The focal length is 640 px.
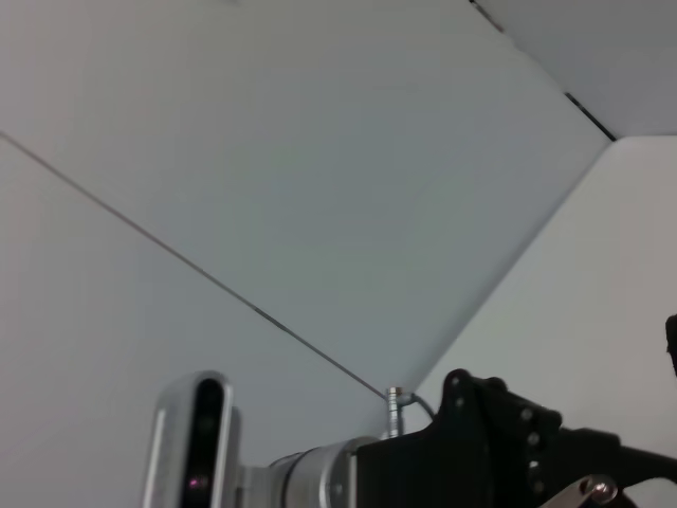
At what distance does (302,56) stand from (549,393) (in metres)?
0.420

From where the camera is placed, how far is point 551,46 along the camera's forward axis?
68.6 centimetres

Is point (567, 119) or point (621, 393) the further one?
point (567, 119)

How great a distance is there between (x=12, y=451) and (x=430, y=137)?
564 millimetres

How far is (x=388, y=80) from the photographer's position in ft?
2.335

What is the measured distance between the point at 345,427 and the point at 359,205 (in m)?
0.265

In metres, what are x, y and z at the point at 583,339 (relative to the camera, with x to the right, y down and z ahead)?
(0.214, 0.075, 0.581)

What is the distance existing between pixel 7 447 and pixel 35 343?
0.115m

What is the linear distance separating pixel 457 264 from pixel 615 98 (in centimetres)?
24.8

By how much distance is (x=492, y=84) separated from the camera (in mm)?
739

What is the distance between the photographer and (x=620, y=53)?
617mm

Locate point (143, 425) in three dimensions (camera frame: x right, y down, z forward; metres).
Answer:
(-0.222, 0.187, 0.708)

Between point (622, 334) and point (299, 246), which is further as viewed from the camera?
point (299, 246)

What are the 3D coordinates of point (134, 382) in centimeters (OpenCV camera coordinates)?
(-22.8, 13.8, 69.9)

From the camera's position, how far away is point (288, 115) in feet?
2.271

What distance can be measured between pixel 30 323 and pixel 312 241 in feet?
0.997

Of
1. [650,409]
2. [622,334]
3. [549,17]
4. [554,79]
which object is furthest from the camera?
[554,79]

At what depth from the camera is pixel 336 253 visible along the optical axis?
73.0 cm

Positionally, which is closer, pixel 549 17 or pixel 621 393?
pixel 621 393

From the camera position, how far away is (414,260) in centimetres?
75.3

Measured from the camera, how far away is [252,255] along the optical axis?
2.321 feet

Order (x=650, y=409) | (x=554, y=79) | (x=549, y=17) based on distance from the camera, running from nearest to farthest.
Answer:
(x=650, y=409) < (x=549, y=17) < (x=554, y=79)

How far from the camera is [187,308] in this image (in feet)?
2.294
